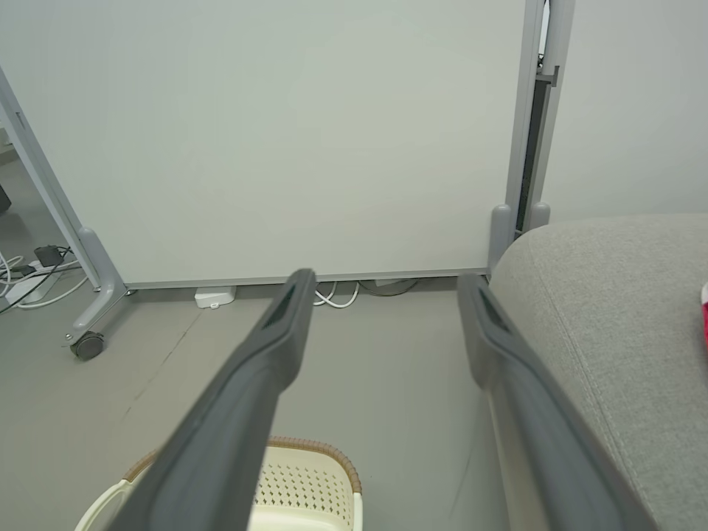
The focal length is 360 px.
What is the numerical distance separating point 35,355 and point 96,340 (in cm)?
18.0

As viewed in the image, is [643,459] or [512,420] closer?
[512,420]

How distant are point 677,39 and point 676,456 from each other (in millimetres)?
691

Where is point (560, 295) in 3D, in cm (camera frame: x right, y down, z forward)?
(20.8, 3.0, 34.5)

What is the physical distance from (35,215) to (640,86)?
2.248 m

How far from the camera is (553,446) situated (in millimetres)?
59

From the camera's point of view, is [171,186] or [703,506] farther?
[171,186]

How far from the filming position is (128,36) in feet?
2.114

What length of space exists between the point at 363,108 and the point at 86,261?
0.883 m

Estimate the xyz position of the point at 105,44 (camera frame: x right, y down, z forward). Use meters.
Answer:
(-0.442, -0.394, 0.656)

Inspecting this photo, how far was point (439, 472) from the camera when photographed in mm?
549

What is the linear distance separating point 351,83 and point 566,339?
556 millimetres

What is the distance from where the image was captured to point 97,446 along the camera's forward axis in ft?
2.205

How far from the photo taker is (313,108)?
676mm

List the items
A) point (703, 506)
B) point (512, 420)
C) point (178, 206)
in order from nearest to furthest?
1. point (512, 420)
2. point (703, 506)
3. point (178, 206)

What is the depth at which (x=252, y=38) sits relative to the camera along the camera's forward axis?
623 millimetres

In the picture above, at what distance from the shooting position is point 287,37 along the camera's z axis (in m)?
0.615

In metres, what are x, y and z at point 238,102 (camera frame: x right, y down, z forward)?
(-0.215, -0.305, 0.686)

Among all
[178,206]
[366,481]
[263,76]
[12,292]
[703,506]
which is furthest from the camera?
[12,292]

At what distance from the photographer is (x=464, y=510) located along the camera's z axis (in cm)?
49.8

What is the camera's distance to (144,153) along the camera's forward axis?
76.6 cm

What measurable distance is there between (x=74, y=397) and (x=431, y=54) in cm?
97.0

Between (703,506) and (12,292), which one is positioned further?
(12,292)
